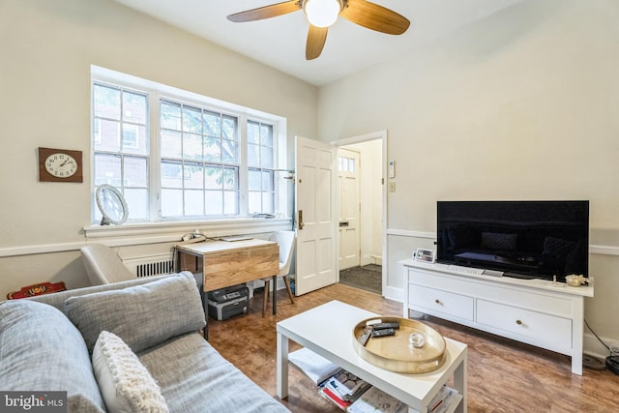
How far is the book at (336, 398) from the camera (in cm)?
137.4
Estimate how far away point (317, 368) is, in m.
1.61
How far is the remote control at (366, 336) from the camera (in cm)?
146.7
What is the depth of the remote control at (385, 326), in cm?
153.5
